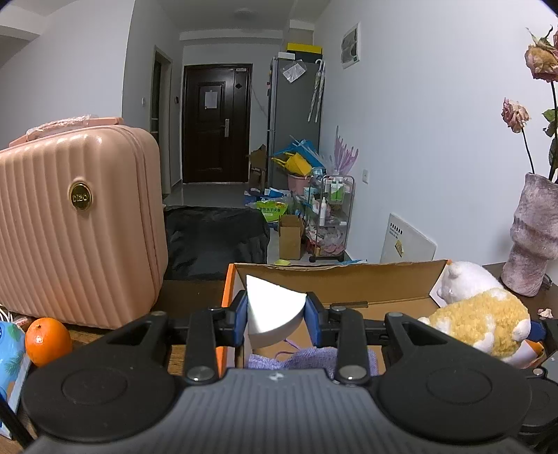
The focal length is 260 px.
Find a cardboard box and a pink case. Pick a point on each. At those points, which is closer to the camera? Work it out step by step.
Cardboard box: at (291, 226), depth ~ 201.5 cm
Pink case: at (91, 265), depth ~ 21.6 cm
Depths: 21.6 < 201.5
Closer: pink case
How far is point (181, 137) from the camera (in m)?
4.117
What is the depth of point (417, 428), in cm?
3.6
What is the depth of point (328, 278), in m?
0.334
